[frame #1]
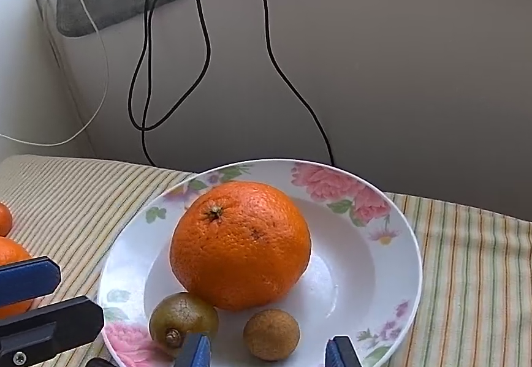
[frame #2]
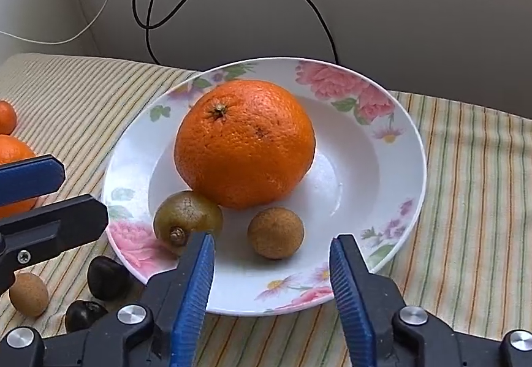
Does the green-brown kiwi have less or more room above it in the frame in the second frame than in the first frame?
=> Less
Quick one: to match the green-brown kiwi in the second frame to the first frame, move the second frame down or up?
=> Down
